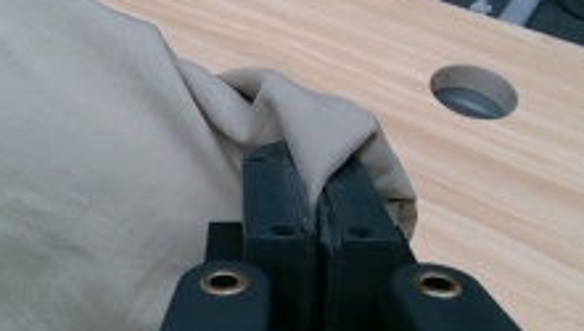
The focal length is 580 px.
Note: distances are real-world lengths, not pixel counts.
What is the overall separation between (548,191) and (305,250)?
0.801 ft

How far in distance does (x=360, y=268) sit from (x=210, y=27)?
0.311 meters

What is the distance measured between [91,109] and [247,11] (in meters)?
0.274

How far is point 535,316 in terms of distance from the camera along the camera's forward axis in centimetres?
24.1

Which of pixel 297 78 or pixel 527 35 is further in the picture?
pixel 527 35

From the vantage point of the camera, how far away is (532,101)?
340mm

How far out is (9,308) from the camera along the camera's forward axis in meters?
0.121

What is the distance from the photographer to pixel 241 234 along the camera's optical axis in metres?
0.091

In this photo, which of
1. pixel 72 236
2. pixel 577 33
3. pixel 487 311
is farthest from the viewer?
pixel 577 33

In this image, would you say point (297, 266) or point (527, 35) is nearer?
point (297, 266)

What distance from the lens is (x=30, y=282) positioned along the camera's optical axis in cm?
11.9

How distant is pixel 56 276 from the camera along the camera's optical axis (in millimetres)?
118

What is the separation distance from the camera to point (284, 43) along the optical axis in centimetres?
36.1

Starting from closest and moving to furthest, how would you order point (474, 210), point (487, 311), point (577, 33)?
point (487, 311), point (474, 210), point (577, 33)

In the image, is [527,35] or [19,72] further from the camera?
[527,35]

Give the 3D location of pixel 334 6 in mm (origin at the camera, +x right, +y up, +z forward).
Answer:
(28, 108, 396)

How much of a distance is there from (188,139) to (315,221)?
4.7 centimetres

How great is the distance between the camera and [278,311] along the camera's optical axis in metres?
0.079

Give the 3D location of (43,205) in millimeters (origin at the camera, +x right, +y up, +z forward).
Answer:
(-52, -8, 116)

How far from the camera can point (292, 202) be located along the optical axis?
0.291ft

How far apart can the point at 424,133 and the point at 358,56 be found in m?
0.073

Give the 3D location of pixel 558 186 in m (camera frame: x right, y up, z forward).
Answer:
(0.131, -0.011, 0.293)

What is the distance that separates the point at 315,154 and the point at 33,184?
0.060m
